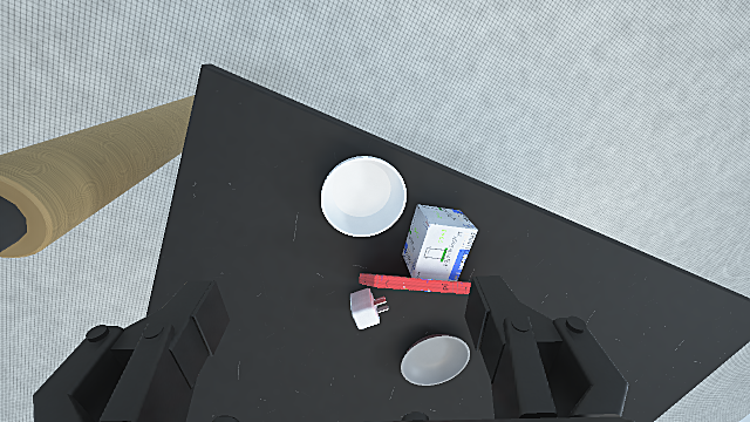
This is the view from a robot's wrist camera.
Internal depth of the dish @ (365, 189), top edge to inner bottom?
24 millimetres.
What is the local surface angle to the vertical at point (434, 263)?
90 deg.
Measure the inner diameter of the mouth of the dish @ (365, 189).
84 millimetres.
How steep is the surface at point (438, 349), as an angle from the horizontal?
0 deg.
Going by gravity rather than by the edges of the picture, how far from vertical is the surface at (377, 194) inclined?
90 deg.
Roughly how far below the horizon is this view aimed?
62 deg.
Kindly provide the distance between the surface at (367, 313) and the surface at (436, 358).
182 millimetres.
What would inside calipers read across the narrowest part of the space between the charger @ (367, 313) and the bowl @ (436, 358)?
83 millimetres.
